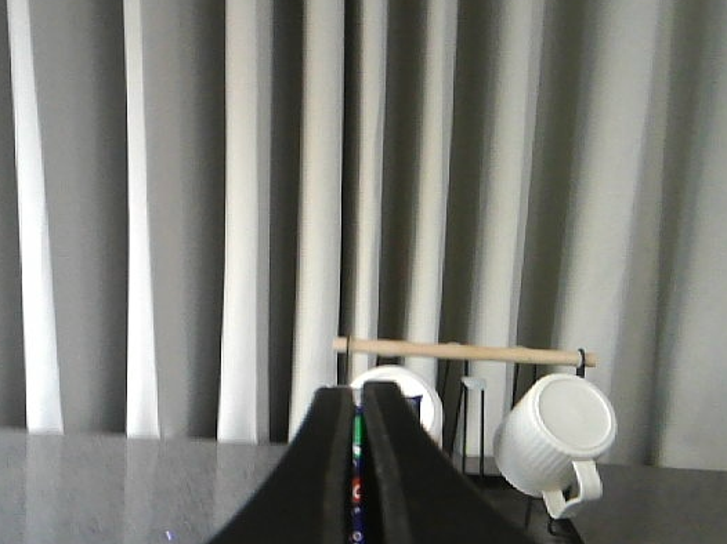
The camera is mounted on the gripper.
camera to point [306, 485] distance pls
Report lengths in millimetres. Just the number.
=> 82
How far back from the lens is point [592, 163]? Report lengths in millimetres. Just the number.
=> 743
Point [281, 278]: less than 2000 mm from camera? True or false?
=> True.
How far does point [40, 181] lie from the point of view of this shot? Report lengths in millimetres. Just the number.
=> 742
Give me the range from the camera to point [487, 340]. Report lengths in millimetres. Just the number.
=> 783
